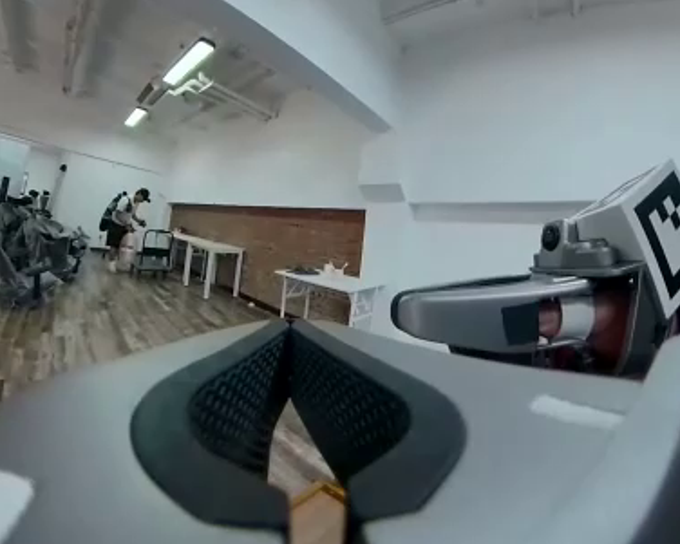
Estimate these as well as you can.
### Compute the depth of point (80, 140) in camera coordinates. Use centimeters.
330.3cm

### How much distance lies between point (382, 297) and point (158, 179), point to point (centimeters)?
508.4cm

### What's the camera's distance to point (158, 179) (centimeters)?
465.6cm

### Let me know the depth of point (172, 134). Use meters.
4.563m

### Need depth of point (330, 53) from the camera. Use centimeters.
137.2cm

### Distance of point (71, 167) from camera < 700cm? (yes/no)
yes

